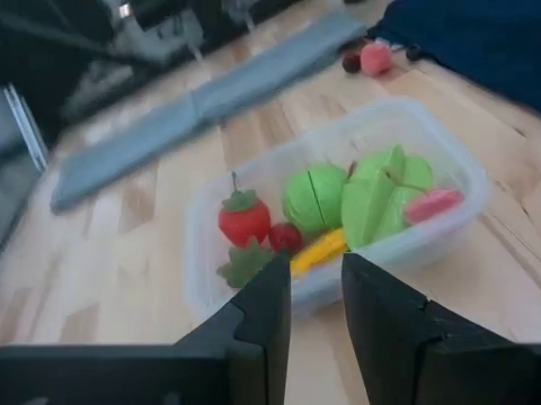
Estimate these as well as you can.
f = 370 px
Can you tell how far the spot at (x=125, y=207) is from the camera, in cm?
I'd say 41.7 cm.
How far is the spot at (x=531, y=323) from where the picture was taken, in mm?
Close to 170 mm.
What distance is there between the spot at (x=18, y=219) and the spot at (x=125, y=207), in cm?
Estimated: 22.3 cm.
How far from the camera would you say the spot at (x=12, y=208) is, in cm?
About 55.9 cm.
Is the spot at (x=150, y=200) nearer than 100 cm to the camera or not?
Yes
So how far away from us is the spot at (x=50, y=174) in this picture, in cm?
The camera is 59.3 cm from the spot at (x=50, y=174).
